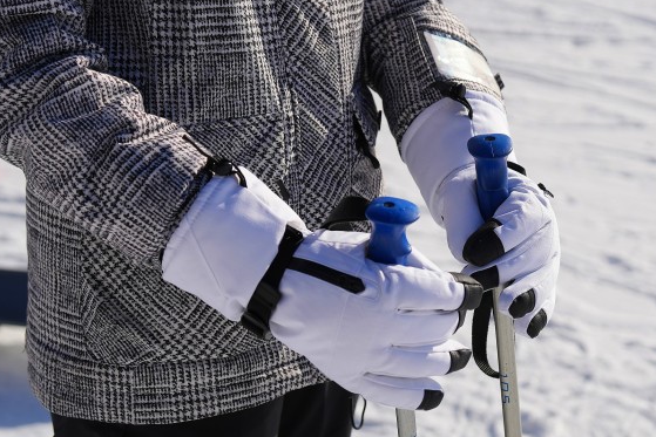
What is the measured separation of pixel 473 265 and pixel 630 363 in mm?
1849

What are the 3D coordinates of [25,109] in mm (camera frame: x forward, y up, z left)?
(1123, 110, 306)

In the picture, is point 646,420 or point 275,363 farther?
point 646,420

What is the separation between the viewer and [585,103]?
4828 millimetres

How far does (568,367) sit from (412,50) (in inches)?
68.1

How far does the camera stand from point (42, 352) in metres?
1.33

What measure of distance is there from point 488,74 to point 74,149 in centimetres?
67

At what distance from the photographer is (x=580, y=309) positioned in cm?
328

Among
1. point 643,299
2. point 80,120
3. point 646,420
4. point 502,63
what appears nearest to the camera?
point 80,120

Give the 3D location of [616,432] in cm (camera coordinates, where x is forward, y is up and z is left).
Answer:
(271, -55, -74)

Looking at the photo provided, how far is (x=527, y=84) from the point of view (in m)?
5.06

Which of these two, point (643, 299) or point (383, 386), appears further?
point (643, 299)

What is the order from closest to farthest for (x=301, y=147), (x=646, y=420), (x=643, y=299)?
(x=301, y=147) → (x=646, y=420) → (x=643, y=299)

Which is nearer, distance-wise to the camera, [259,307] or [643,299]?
[259,307]

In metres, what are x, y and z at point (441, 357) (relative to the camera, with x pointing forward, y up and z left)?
(1.20, -0.16, -0.13)

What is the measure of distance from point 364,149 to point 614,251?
2.39 m

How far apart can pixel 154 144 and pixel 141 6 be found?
0.65 ft

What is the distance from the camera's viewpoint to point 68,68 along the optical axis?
1.12 meters

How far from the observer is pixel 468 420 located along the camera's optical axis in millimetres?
2807

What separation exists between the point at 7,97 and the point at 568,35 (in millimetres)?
4820

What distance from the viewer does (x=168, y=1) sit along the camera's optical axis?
122cm

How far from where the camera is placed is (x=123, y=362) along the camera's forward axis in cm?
128

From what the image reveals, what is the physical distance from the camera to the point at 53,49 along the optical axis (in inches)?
44.0
